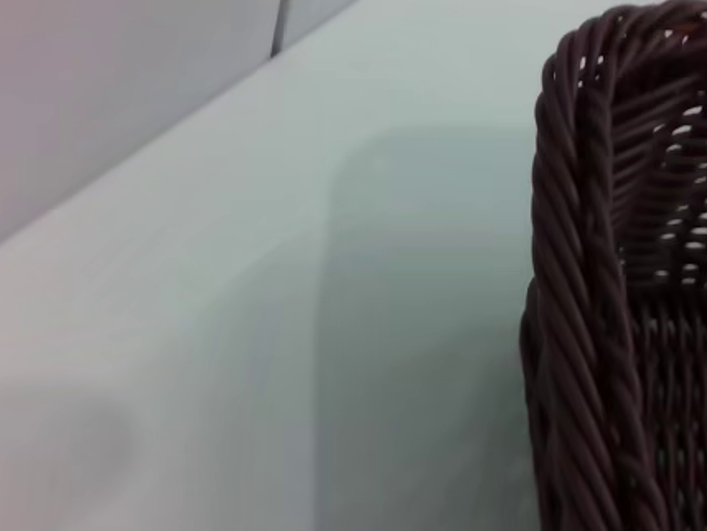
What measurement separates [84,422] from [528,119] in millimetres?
178

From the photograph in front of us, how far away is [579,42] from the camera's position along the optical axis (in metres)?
0.226

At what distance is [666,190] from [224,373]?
0.441 ft

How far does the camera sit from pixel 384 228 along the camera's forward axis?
0.314 m

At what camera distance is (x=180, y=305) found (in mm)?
288

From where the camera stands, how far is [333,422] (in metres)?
0.280

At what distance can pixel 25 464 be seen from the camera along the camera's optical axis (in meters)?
0.259

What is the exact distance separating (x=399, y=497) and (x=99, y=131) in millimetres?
131

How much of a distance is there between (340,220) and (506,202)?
57 millimetres

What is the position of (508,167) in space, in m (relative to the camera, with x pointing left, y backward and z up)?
(-0.052, -0.334, 0.033)

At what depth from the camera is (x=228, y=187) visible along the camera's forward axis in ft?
1.016

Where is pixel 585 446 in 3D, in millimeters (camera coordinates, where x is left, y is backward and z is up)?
(-41, -176, -32)

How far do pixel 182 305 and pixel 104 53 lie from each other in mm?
73

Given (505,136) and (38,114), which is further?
(505,136)

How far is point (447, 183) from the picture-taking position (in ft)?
1.071

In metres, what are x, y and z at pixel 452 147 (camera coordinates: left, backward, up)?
(-0.033, -0.334, 0.039)

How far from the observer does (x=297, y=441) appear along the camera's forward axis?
27.6 centimetres

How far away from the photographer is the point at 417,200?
321 millimetres

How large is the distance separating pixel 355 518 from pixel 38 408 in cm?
8.9
